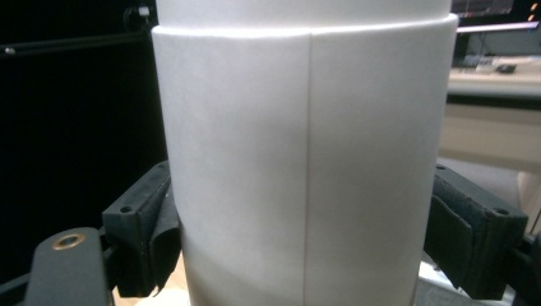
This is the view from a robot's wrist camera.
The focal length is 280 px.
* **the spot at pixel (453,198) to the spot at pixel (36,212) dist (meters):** 1.185
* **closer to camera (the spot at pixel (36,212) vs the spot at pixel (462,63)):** spot at pixel (36,212)
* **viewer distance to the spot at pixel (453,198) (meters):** 0.075
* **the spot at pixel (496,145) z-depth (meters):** 1.251
